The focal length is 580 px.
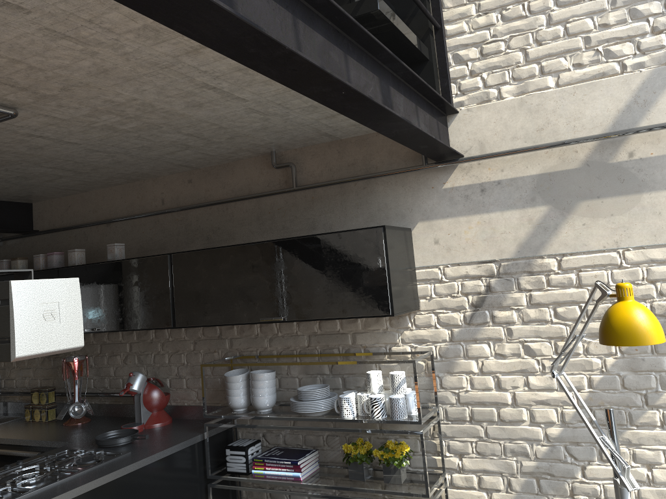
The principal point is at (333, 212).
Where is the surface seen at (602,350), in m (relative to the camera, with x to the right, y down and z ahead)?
(1.21, 0.62, 2.57)

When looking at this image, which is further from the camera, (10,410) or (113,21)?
(10,410)

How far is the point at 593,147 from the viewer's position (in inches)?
104

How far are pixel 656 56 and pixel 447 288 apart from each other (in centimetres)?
142

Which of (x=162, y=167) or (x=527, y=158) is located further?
(x=162, y=167)

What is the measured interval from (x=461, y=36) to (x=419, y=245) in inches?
43.3

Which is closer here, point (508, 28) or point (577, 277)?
point (577, 277)

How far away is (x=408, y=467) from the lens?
291 centimetres

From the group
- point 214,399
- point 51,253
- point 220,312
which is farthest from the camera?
point 51,253

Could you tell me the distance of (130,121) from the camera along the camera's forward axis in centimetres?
256

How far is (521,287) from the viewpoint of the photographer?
2744 millimetres

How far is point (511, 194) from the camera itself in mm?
2793

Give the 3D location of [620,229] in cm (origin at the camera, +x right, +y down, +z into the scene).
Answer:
(129, 8, 257)

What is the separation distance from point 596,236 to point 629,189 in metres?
0.25

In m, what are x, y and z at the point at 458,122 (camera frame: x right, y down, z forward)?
(0.64, -0.46, 2.94)

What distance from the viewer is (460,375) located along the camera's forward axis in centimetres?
285

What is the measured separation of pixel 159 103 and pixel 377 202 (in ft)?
4.18

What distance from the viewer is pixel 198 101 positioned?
237cm

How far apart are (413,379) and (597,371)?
0.86 m

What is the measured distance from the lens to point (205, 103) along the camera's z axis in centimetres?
240

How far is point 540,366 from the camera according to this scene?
2.69 metres

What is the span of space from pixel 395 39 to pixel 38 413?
3366mm

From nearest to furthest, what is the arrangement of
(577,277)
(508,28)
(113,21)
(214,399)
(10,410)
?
(113,21) < (577,277) < (508,28) < (214,399) < (10,410)
